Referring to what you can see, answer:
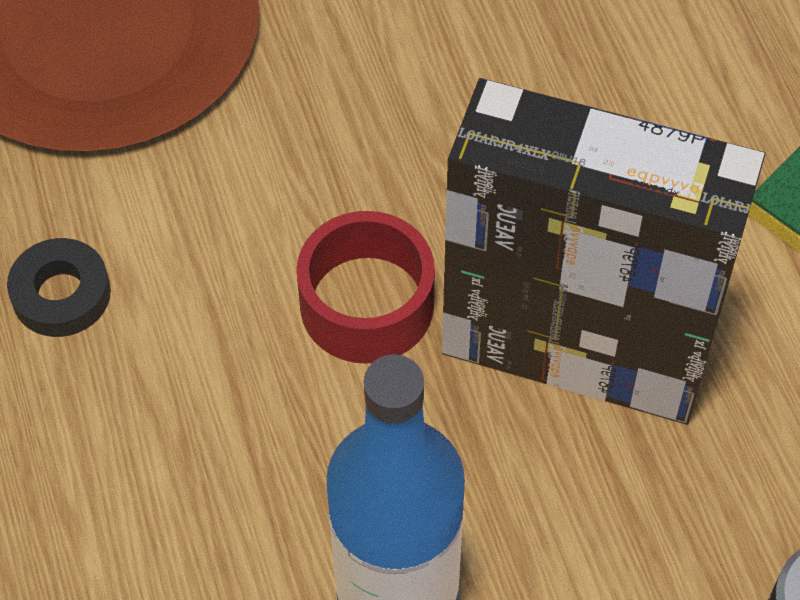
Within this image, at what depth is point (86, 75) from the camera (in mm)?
1393

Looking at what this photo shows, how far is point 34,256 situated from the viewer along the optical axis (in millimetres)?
1295

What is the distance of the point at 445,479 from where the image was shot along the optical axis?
1.00 m

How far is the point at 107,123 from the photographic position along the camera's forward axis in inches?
53.61

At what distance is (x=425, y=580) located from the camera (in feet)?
3.48

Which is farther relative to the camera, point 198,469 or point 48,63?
point 48,63

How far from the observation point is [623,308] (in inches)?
45.25

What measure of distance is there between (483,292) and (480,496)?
138mm

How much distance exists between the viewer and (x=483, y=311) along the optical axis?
120.8 centimetres

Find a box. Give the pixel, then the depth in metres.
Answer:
[590,247], 1.104 metres

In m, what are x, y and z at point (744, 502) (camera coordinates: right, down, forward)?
(0.225, 0.132, 1.220)

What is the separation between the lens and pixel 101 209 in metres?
1.34

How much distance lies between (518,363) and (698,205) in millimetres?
235

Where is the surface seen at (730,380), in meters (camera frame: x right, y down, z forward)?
(0.223, 0.054, 1.265)

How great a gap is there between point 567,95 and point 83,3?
14.78 inches

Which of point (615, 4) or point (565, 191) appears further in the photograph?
point (615, 4)

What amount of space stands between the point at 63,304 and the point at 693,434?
1.426 feet

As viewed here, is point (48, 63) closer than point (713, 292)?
No
